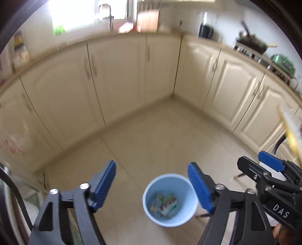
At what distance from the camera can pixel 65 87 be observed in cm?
51.4

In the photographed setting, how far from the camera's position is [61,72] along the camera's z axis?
1.471 feet

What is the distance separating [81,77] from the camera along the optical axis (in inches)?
21.62

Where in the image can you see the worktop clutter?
[130, 26]

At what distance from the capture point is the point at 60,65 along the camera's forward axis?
41.7 centimetres

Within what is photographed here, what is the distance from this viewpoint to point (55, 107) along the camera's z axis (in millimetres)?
526

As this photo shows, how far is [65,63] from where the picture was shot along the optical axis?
43.7 centimetres

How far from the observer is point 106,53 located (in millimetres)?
556
